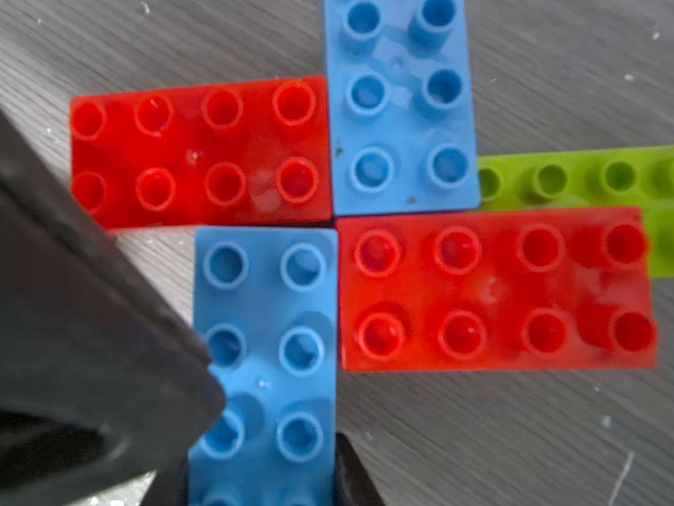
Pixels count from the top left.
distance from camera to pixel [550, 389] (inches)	5.1
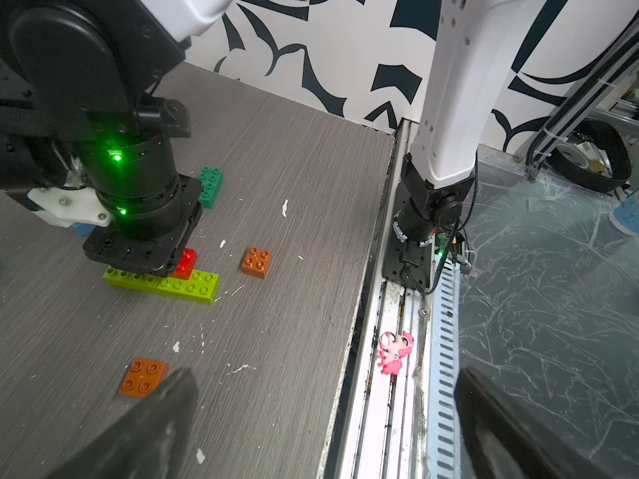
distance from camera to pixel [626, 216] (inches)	21.5
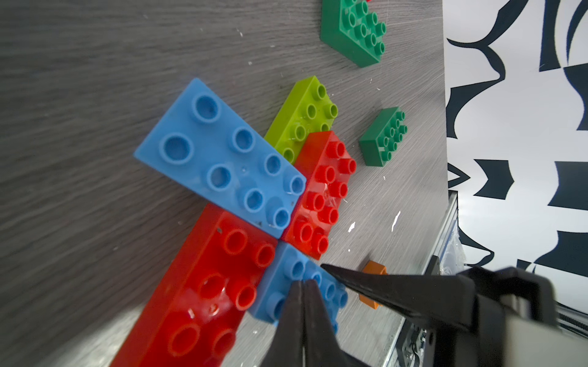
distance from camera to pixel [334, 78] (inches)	6.8
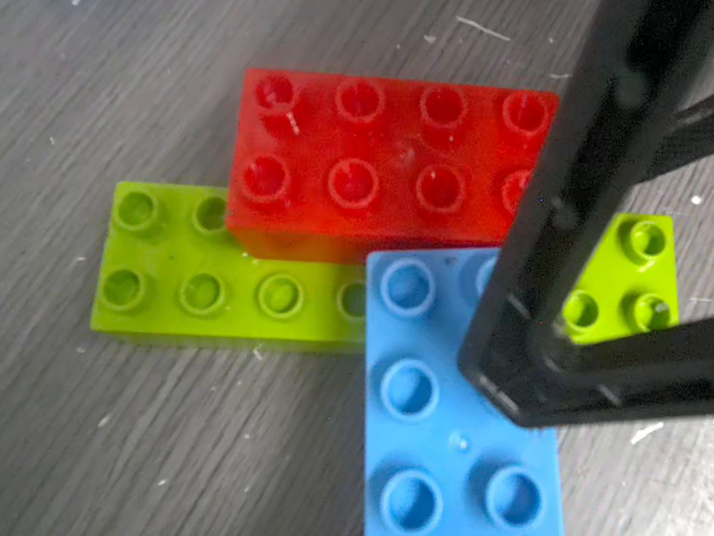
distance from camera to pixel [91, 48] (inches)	6.5
